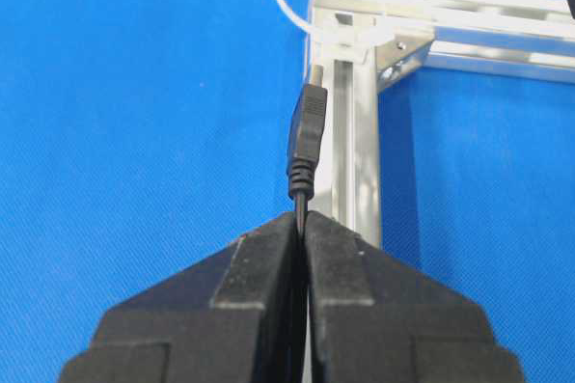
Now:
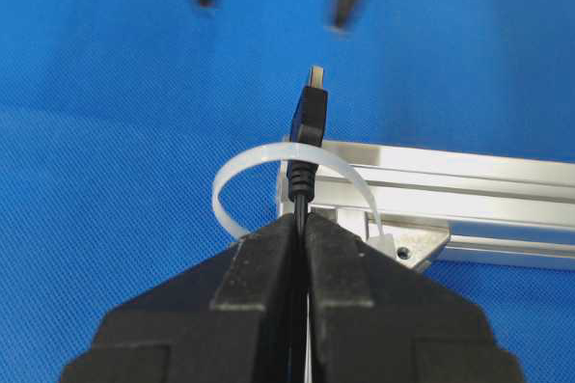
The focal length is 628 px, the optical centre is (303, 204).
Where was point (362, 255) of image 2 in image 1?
on the gripper
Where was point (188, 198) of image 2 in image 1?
[243, 21]
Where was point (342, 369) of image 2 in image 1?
on the gripper
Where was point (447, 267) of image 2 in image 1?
[432, 73]
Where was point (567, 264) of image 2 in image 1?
[522, 71]
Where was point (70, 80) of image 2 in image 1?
out of view
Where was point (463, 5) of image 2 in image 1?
out of view
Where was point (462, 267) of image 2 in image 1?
[444, 73]
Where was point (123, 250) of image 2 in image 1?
[198, 51]
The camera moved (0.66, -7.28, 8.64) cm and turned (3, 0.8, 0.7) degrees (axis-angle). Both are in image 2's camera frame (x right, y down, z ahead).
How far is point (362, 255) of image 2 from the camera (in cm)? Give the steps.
In image 1: it moves with the camera, so can't triangulate
Estimated depth ≈ 12.3 cm
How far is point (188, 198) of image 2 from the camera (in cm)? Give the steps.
In image 1: (243, 21)
Lens distortion: small
Without the rotation = (243, 21) rotated by (-3, -0.8, -0.7) degrees = (233, 57)
Parallax in y = 57 - 198 = -141 px
Pixels from centre = 57 - 204 = -147 px
Depth = (focal length * move down - pixels from centre * move ahead) / parallax = (628 * (-7.28) - (-147) * 8.64) / (-141) = (-4571.84 - (-1270.08)) / (-141) = -3301.76 / (-141) = 23.4 cm
